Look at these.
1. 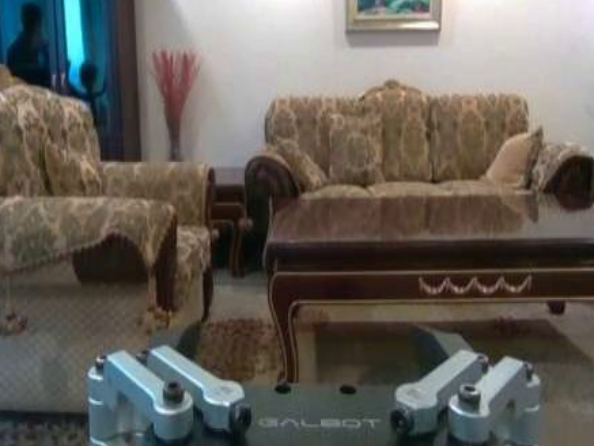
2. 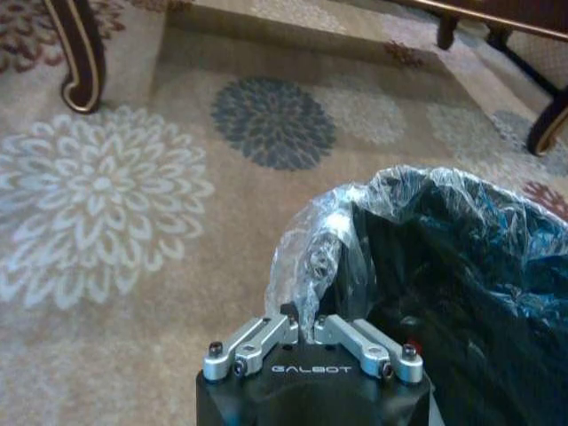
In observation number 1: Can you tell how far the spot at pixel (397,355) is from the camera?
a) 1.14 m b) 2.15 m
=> b
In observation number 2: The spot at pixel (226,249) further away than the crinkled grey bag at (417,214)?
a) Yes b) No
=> a
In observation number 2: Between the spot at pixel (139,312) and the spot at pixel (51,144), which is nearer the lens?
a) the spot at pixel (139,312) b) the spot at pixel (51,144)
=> a
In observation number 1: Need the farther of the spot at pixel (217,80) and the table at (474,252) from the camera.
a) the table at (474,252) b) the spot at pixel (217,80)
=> b
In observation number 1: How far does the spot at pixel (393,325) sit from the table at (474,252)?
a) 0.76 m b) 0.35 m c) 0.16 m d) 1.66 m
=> a
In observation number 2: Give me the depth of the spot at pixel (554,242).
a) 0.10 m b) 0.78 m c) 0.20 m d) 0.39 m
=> c
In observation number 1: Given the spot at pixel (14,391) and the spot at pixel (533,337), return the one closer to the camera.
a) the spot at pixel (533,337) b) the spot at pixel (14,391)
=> b
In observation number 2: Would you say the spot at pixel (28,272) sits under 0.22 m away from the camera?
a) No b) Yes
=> a
